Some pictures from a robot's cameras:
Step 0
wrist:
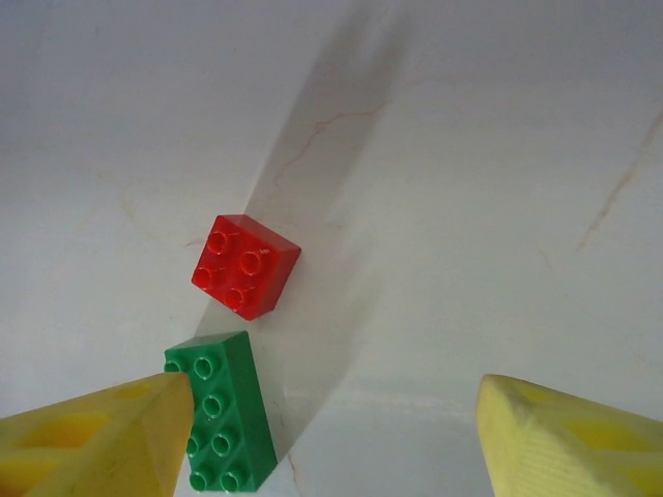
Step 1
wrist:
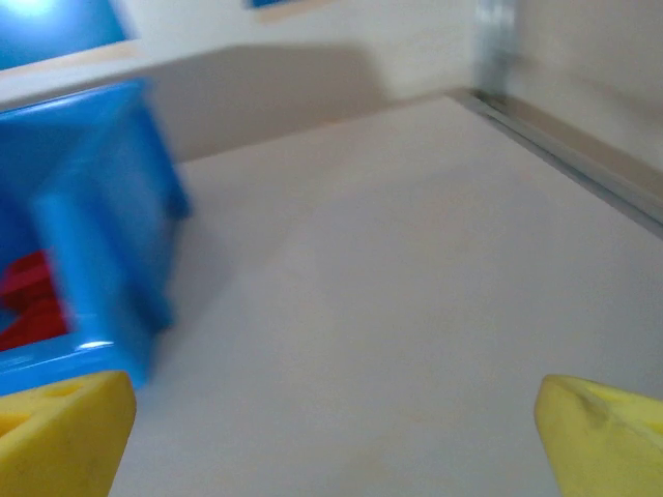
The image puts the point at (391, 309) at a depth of 23.5 centimeters.
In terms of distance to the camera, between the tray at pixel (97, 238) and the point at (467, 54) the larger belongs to the point at (467, 54).
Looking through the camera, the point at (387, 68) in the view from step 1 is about 48.7 centimeters away.
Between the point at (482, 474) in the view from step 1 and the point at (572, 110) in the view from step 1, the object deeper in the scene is the point at (572, 110) in the view from step 1.
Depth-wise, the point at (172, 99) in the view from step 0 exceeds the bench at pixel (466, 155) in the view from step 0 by 4.1 centimeters.
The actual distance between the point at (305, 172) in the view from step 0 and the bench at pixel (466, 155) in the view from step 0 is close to 6.2 centimeters.
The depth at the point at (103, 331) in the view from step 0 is 21.2 centimeters.
